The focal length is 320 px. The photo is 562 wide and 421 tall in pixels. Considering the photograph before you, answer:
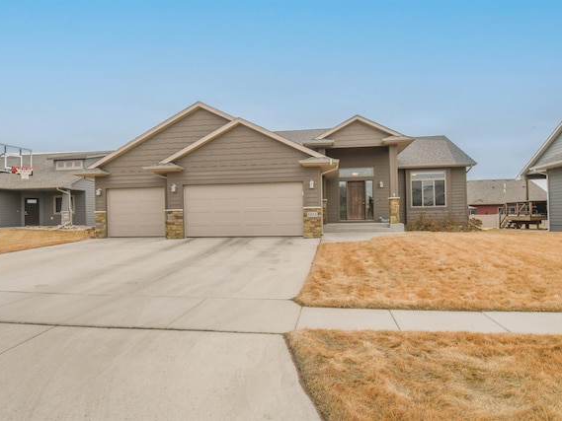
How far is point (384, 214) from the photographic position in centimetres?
1651

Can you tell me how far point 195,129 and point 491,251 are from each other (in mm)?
12642

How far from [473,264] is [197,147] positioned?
10.5m

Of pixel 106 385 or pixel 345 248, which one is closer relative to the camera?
pixel 106 385

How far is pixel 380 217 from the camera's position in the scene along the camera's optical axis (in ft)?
54.0

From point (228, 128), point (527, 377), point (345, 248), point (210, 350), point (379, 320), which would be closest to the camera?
point (527, 377)

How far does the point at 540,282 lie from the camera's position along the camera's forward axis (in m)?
5.79

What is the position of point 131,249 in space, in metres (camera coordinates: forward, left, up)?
(10.86, 5.12, -1.35)

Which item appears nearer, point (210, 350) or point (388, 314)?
point (210, 350)

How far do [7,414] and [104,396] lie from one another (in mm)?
666

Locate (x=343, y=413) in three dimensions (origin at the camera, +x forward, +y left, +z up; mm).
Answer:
(2306, -452, -1474)

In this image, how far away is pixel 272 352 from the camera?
339cm

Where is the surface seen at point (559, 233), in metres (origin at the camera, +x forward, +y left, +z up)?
(12.94, -11.25, -0.91)

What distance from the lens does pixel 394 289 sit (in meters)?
5.77

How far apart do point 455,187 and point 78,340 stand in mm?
18433

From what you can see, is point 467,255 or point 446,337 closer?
point 446,337

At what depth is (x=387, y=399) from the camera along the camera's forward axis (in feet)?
8.03

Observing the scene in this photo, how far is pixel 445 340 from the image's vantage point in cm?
356

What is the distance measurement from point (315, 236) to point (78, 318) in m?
8.97

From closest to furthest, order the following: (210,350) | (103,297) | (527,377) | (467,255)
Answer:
1. (527,377)
2. (210,350)
3. (103,297)
4. (467,255)

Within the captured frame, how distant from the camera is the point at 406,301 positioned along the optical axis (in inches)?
200

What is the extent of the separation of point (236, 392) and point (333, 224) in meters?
13.0

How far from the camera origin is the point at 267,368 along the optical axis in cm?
306
